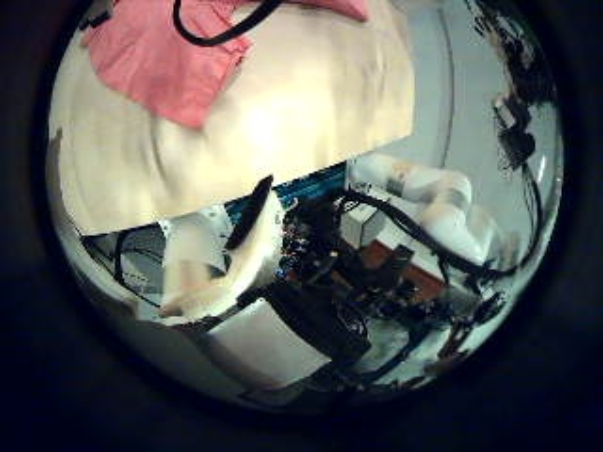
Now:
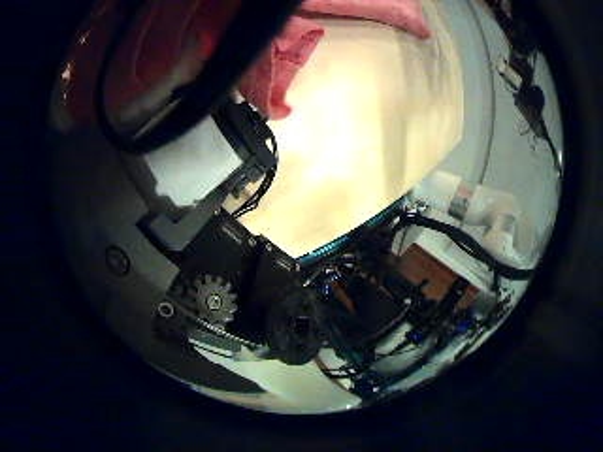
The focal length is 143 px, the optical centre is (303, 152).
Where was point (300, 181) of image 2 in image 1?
[232, 122]
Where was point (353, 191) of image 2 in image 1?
[277, 141]
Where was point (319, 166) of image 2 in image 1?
[247, 113]
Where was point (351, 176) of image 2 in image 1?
[274, 127]
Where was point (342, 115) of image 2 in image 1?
[266, 81]
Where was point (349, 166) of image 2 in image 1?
[272, 119]
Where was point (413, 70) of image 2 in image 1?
[341, 59]
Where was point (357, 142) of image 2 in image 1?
[278, 102]
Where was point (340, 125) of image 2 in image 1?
[264, 87]
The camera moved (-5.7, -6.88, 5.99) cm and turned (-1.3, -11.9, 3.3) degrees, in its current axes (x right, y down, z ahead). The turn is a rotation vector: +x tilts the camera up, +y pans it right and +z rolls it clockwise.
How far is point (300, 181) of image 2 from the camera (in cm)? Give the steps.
Same point in image 1: (232, 122)
Lens distortion: small
Without the rotation = (232, 122) rotated by (1.3, 11.9, -3.3) degrees = (264, 124)
Shift in y = 124 − 181 = -57 px
Pixels from centre = 124 − 152 = -28 px
Depth = (focal length × move down − pixels from centre × move ahead) ÷ shift = (143 × (-6.88) − (-28) × 5.99) ÷ (-57) = (-983.84 − (-167.72)) ÷ (-57) = -816.12 ÷ (-57) = 14.3 cm
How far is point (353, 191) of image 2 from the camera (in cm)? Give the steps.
Same point in image 1: (277, 141)
Lens distortion: small
Without the rotation = (277, 141) rotated by (1.3, 11.9, -3.3) degrees = (306, 139)
Shift in y = 139 − 191 = -52 px
Pixels from centre = 139 − 152 = -13 px
Depth = (focal length × move down − pixels from centre × move ahead) ÷ shift = (143 × (-6.88) − (-13) × 5.99) ÷ (-52) = (-983.84 − (-77.87)) ÷ (-52) = -905.97 ÷ (-52) = 17.4 cm
